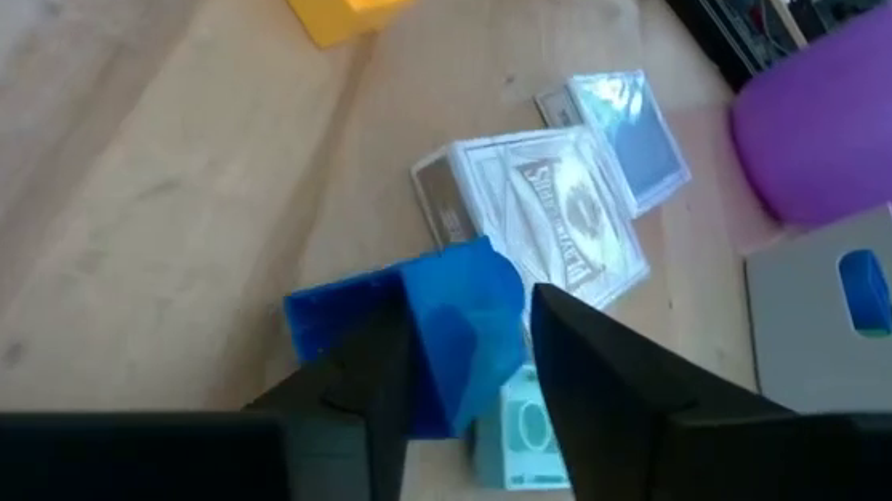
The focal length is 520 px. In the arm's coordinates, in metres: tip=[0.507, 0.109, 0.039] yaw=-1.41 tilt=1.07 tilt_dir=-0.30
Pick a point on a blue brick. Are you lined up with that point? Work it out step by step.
Blue brick: pixel (446, 335)
Spot straight below the gripper: (473, 302)
Error right in the picture ≈ -0.013 m
Error up in the picture ≈ -0.012 m
Picture right, in the arm's axes = (cos(yaw), sin(yaw)) = (cos(-1.41), sin(-1.41)) = (0.160, -0.987)
Picture up, in the arm's axes = (-sin(yaw), cos(yaw)) = (0.987, 0.160)
Move = error right · picture right + error up · picture up = -0.013 · (0.160, -0.987) + (-0.012) · (0.987, 0.160) = (-0.014, 0.011) m
Target = tip + move = (0.507, 0.109) + (-0.014, 0.011) = (0.493, 0.120) m
Length of the move = √((-0.014)² + 0.011²) = 0.018 m
Lined up (within 0.02 m)? 0.018 < 0.02, so yes
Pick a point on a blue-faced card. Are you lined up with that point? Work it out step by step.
Blue-faced card: pixel (631, 130)
Spot straight below the gripper: (473, 302)
Error right in the picture ≈ 0.117 m
Error up in the picture ≈ 0.117 m
Picture right, in the arm's axes = (cos(yaw), sin(yaw)) = (cos(-1.41), sin(-1.41)) = (0.160, -0.987)
Picture up, in the arm's axes = (-sin(yaw), cos(yaw)) = (0.987, 0.160)
Move = error right · picture right + error up · picture up = 0.117 · (0.160, -0.987) + 0.117 · (0.987, 0.160) = (0.134, -0.097) m
Target = tip + move = (0.507, 0.109) + (0.134, -0.097) = (0.641, 0.012) m
Length of the move = √(0.134² + (-0.097)²) = 0.165 m
Lined up (within 0.02 m)? 0.165 ≥ 0.02, so no
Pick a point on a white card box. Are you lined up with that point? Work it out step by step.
White card box: pixel (548, 221)
Spot straight below the gripper: (473, 302)
Error right in the picture ≈ 0.047 m
Error up in the picture ≈ 0.043 m
Picture right, in the arm's axes = (cos(yaw), sin(yaw)) = (cos(-1.41), sin(-1.41)) = (0.160, -0.987)
Picture up, in the arm's axes = (-sin(yaw), cos(yaw)) = (0.987, 0.160)
Move = error right · picture right + error up · picture up = 0.047 · (0.160, -0.987) + 0.043 · (0.987, 0.160) = (0.050, -0.040) m
Target = tip + move = (0.507, 0.109) + (0.050, -0.040) = (0.557, 0.069) m
Length of the move = √(0.050² + (-0.040)²) = 0.064 m
Lined up (within 0.02 m)? 0.064 ≥ 0.02, so no
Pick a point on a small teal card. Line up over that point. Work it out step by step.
Small teal card: pixel (524, 429)
Spot straight below the gripper: (473, 302)
Error right in the picture ≈ 0.041 m
Error up in the picture ≈ -0.019 m
Picture right, in the arm's axes = (cos(yaw), sin(yaw)) = (cos(-1.41), sin(-1.41)) = (0.160, -0.987)
Picture up, in the arm's axes = (-sin(yaw), cos(yaw)) = (0.987, 0.160)
Move = error right · picture right + error up · picture up = 0.041 · (0.160, -0.987) + (-0.019) · (0.987, 0.160) = (-0.012, -0.044) m
Target = tip + move = (0.507, 0.109) + (-0.012, -0.044) = (0.495, 0.065) m
Length of the move = √((-0.012)² + (-0.044)²) = 0.046 m
Lined up already (within 0.02 m)? 0.046 ≥ 0.02, so no
